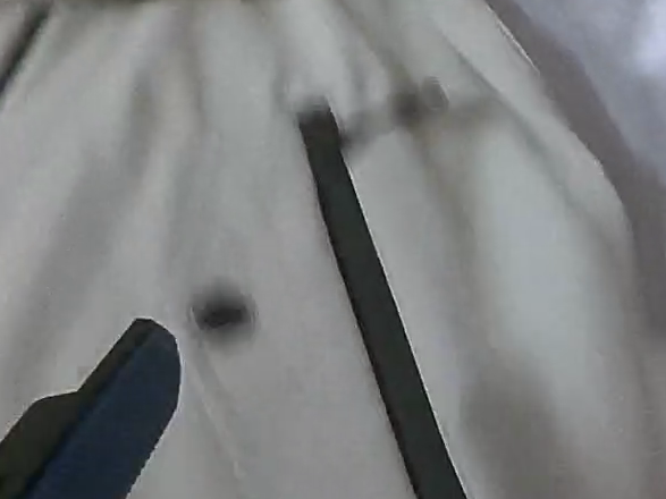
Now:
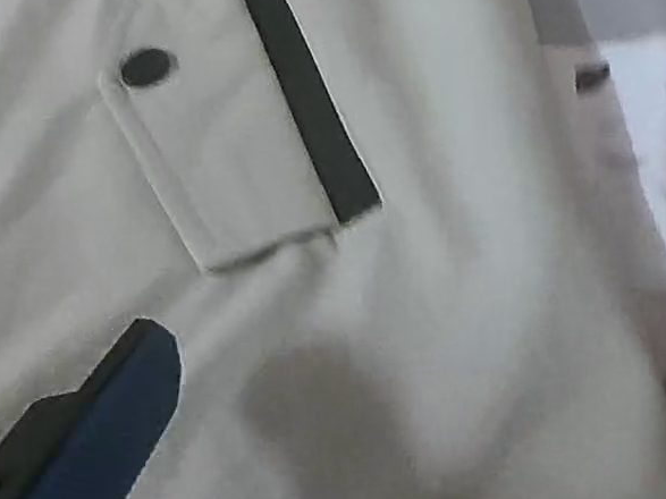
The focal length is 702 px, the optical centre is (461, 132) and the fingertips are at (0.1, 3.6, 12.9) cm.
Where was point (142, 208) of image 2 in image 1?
[221, 488]
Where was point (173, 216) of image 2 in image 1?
out of view
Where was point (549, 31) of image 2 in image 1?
[654, 330]
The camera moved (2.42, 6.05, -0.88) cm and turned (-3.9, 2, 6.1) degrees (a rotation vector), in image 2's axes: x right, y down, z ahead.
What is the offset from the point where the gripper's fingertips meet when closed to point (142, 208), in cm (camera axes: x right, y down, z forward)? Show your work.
Same point in image 1: (221, 488)
Lens distortion: too large to triangulate
Depth by eye ~ 15.2 cm
Right of the camera ~ -7.5 cm
Down from the camera ~ 1.8 cm
Offset = (right, down, depth) - fingertips = (-7.5, 1.8, 15.2) - (0.1, 3.6, 12.9) = (-7.6, -1.8, 2.3) cm
Is that point where the fingertips would close? no
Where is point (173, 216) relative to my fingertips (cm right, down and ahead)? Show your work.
Same point in image 1: out of view, so can't triangulate
Depth by eye ~ 14.9 cm
Right of the camera ~ -6.5 cm
Down from the camera ~ 1.9 cm
Offset = (right, down, depth) - fingertips = (-6.5, 1.9, 14.9) - (0.1, 3.6, 12.9) = (-6.6, -1.7, 2.0) cm
Is that point where the fingertips would close? no
